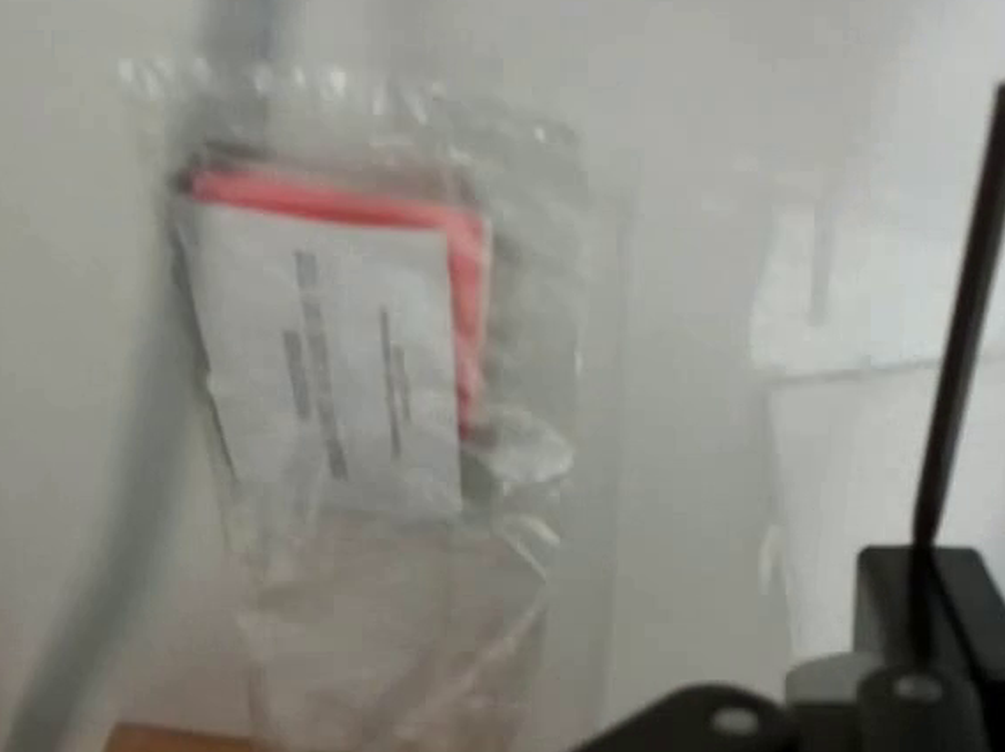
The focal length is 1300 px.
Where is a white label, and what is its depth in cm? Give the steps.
Location: (324, 295)
Endpoints: (207, 360), (454, 360)
Size in the image = 454 - 207 = 247 px
Real size ≈ 4.2 cm
Distance from the camera = focal length · real size / size in the image = 1300 · 4.2 / 247 = 22.1 cm
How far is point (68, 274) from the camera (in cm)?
20.9
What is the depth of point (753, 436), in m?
0.232
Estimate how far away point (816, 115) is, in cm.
18.9
